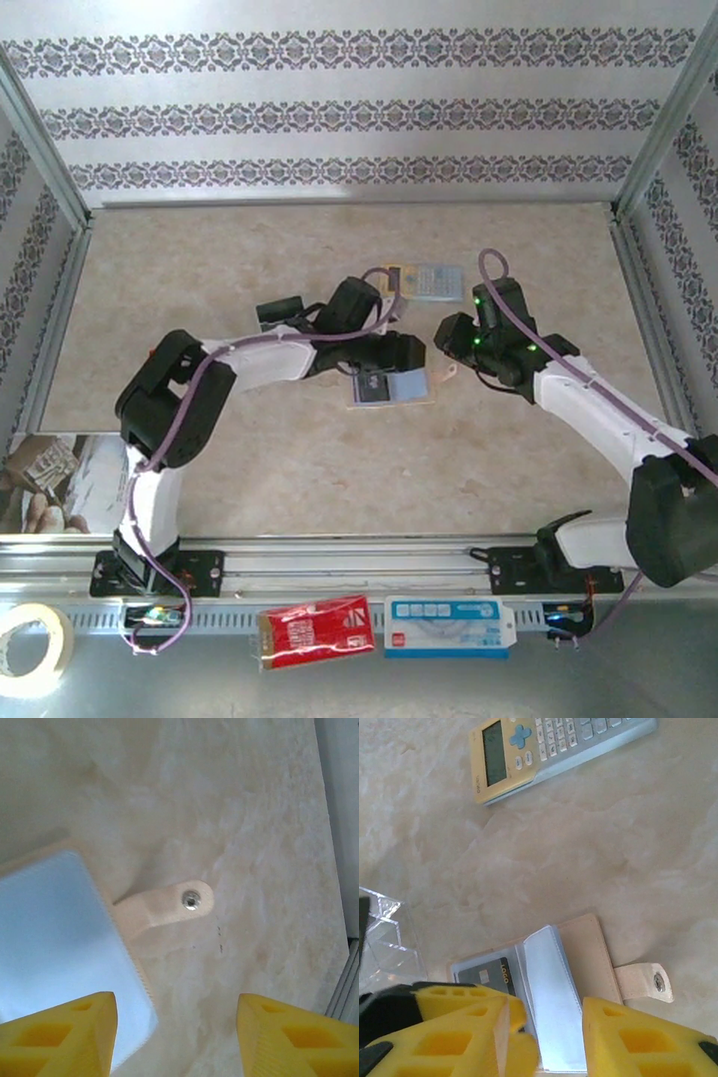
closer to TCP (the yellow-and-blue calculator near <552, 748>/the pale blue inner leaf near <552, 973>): The pale blue inner leaf.
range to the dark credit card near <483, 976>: 25 cm.
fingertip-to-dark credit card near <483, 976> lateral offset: Left: 5 cm.
